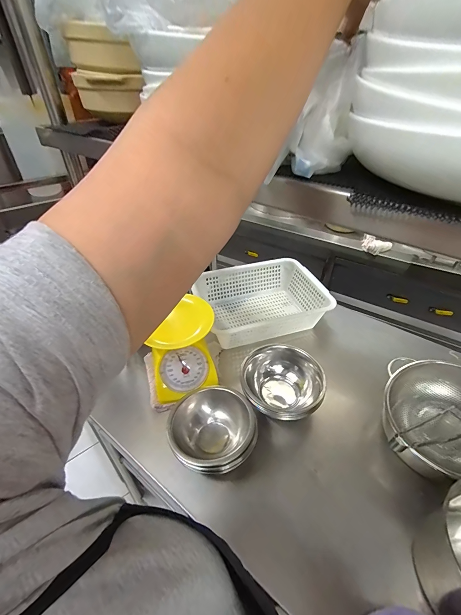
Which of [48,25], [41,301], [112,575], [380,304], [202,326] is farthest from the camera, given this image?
[380,304]

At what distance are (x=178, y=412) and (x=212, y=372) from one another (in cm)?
13.0

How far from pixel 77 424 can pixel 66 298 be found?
0.074 meters

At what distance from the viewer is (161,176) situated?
13.4cm

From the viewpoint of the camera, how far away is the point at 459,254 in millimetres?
201

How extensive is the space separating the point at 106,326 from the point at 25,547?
4.03 inches

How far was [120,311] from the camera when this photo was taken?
0.425 ft

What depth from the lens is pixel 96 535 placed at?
0.583 feet

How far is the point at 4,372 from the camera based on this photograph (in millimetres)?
107

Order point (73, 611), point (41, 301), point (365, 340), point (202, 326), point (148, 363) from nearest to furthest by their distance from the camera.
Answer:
point (41, 301)
point (73, 611)
point (202, 326)
point (148, 363)
point (365, 340)

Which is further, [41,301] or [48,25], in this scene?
[48,25]

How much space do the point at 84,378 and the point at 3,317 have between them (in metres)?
0.041

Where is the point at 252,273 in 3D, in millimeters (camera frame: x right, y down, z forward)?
(72, -112, 935)

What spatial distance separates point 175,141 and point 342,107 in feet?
0.522

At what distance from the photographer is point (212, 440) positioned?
1.912 feet

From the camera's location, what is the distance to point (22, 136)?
55.8 cm

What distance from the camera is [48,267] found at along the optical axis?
4.60 inches

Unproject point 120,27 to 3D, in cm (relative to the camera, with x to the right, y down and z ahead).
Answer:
(-9.5, -24.3, 24.9)

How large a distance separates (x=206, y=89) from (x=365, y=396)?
2.552 feet

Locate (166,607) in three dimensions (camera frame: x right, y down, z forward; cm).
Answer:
(-3.7, 17.5, 16.9)

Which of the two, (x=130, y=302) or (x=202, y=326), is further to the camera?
(x=202, y=326)

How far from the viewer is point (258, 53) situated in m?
0.152

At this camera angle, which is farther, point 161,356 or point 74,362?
point 161,356
